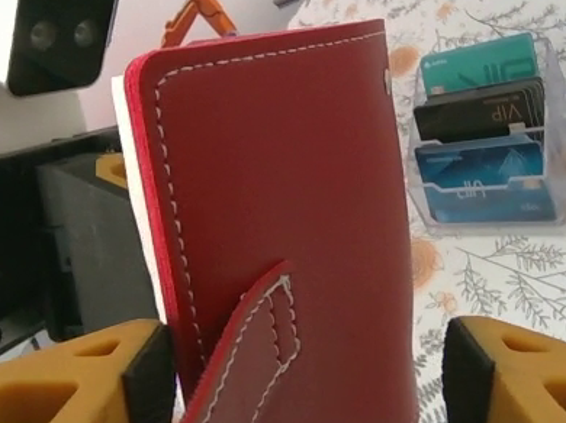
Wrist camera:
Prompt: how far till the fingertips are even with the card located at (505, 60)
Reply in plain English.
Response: The gripper's remaining advance to be level with the card located at (505, 60) is 31.5 cm.

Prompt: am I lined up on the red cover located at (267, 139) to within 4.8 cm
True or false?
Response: True.

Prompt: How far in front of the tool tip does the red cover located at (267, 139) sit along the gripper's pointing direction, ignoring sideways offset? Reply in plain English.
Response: The forward distance from the fingertips along the gripper's axis to the red cover located at (267, 139) is 2.5 cm.

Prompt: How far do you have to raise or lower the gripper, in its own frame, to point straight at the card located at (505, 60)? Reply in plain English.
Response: The up/down move of the end effector in its own frame that lines it up with the card located at (505, 60) is 5.5 cm down.

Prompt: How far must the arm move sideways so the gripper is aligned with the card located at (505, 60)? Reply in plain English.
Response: Seen from the wrist camera, the card located at (505, 60) is offset from the fingertips by 13.9 cm right.

